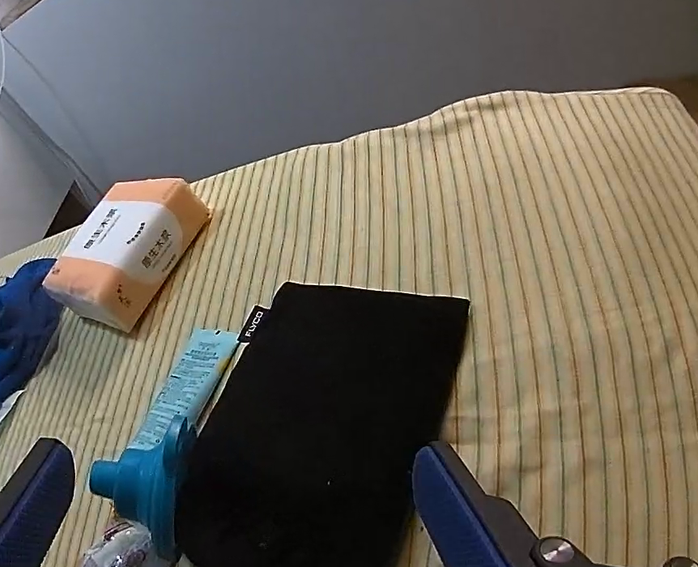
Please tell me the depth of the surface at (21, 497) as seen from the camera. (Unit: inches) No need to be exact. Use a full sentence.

From the viewpoint of this photo, the surface at (21, 497) is 3 inches away.

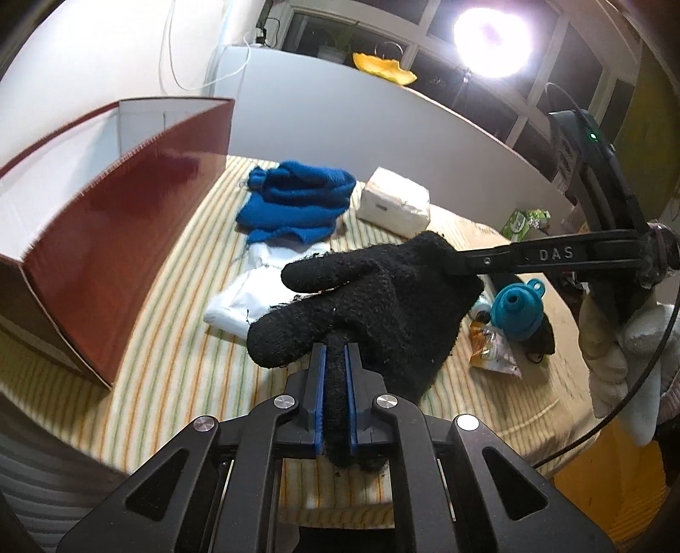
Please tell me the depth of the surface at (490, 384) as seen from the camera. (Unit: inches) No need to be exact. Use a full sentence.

From the viewpoint of this photo, the surface at (490, 384) is 8 inches away.

